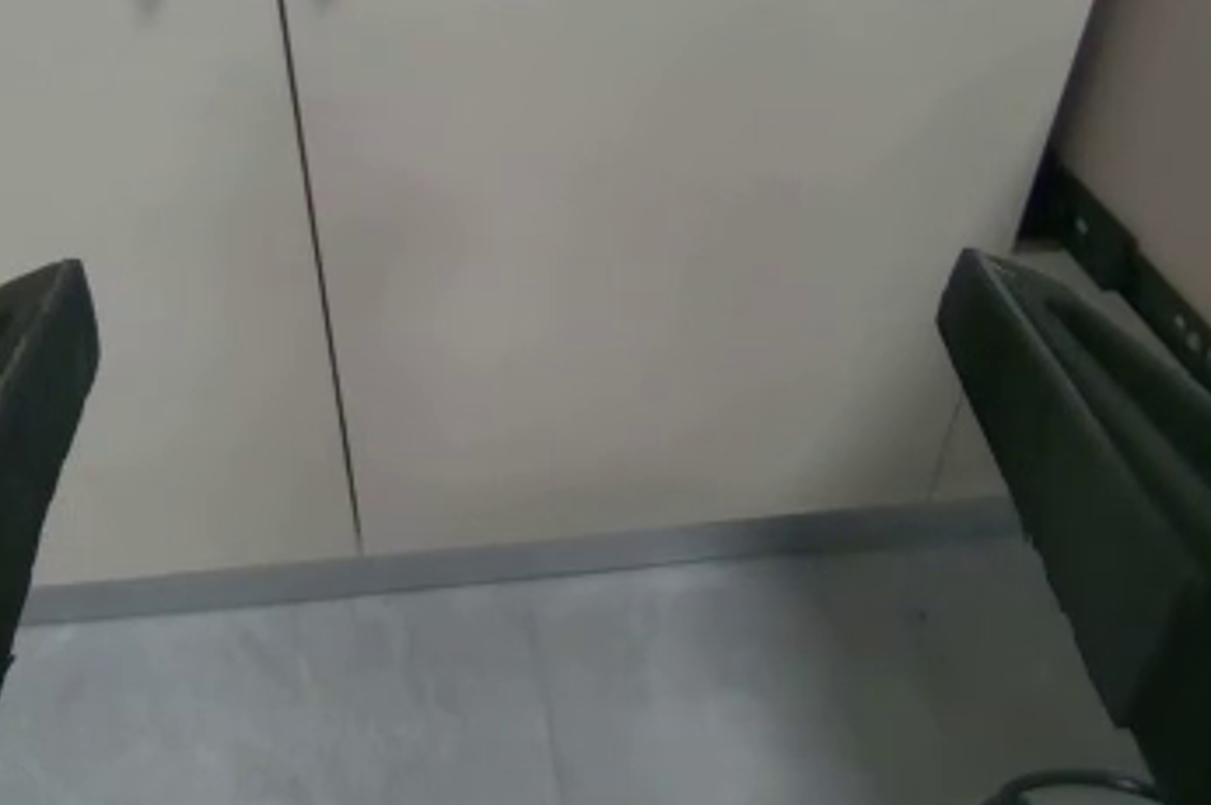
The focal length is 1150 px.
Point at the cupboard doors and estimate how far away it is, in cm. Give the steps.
Pixel: (659, 127)
Edge pixels: (302, 126), (1048, 126)
Size in the image = 1048 − 302 = 746 px
True size ≈ 40.0 cm
Depth = focal length × true size ÷ size in the image = 1150 × 40.0 ÷ 746 = 61.7 cm
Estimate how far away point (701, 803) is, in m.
0.754
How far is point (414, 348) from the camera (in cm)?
67.7
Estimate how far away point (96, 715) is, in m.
0.823
